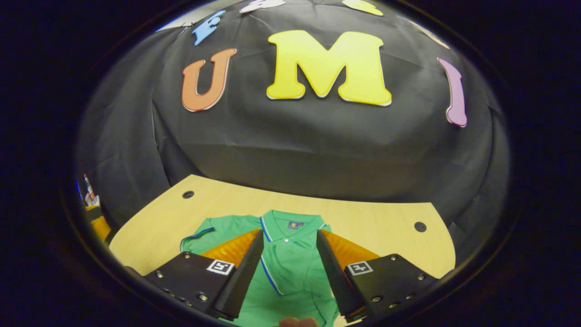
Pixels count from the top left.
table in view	yes
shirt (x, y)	x=291, y=267
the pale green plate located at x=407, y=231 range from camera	pale green plate not found
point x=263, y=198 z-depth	18.8 inches
